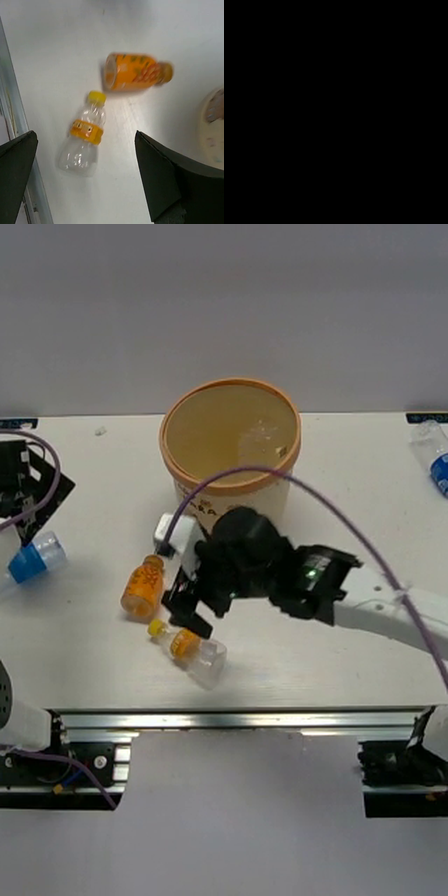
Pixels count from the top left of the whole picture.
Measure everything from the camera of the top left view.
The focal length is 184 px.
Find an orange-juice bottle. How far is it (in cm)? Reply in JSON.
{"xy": [133, 72], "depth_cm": 28.7}
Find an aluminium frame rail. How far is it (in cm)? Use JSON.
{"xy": [10, 117], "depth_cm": 34.6}
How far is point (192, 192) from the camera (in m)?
0.063
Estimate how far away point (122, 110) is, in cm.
35.0
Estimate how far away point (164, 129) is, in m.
0.348
